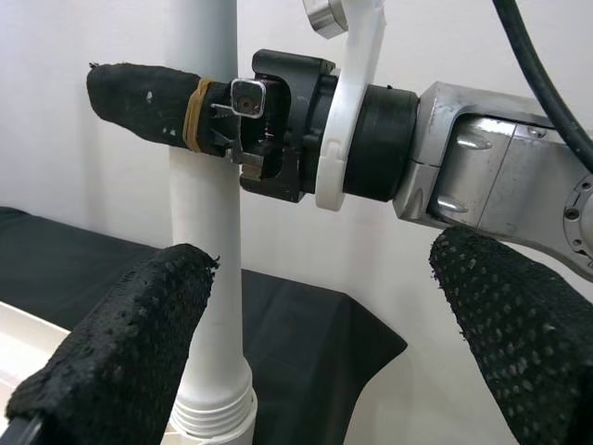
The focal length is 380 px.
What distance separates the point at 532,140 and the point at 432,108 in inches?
1.37

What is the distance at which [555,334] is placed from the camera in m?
0.06

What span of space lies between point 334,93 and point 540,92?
63 mm

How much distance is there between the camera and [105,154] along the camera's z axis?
57.7 centimetres

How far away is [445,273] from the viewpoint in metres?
0.10

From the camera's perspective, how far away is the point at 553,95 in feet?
0.37

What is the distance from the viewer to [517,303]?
71 mm

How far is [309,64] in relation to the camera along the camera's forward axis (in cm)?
13.2

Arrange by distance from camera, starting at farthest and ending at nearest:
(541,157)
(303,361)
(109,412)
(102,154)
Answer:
(102,154) → (303,361) → (541,157) → (109,412)

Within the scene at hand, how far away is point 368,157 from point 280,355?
12.33 inches

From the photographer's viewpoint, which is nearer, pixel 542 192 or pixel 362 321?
pixel 542 192

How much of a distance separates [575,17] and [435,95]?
36.3 cm

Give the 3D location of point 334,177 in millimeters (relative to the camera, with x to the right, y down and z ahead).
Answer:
(13, -16, 135)

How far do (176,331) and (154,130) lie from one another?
0.308 ft

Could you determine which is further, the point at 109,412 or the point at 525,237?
the point at 525,237

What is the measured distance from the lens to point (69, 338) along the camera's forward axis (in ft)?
0.20

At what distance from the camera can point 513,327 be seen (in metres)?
0.07

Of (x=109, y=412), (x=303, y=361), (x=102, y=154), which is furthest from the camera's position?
(x=102, y=154)

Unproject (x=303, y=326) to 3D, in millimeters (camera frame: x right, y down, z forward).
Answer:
(5, 124, 446)

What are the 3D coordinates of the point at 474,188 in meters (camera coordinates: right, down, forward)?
(0.062, -0.012, 0.132)

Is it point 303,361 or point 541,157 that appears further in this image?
point 303,361

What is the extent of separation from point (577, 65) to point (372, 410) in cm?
50.4

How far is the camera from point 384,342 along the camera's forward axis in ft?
1.65
